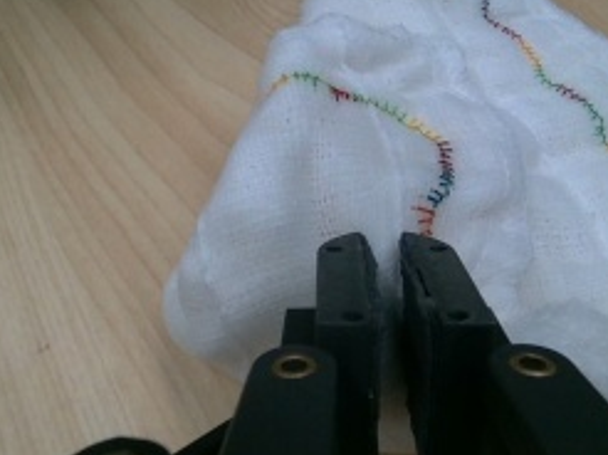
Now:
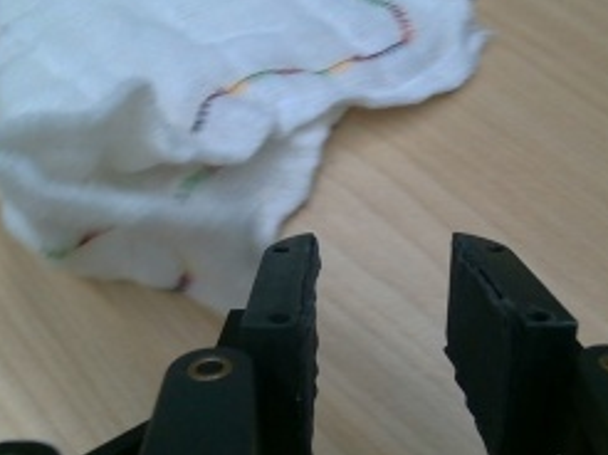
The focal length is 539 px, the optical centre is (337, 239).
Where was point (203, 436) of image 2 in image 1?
on the gripper
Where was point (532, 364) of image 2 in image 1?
on the gripper
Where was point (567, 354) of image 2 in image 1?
on the gripper
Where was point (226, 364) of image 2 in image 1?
on the gripper
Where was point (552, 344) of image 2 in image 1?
on the gripper
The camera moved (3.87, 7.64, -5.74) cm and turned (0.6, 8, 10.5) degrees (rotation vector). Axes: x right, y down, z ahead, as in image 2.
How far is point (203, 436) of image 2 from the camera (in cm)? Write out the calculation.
In image 1: it moves with the camera, so can't triangulate
Depth ≈ 5.7 cm
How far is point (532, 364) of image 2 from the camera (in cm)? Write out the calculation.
In image 1: it moves with the camera, so can't triangulate
Depth ≈ 7.0 cm
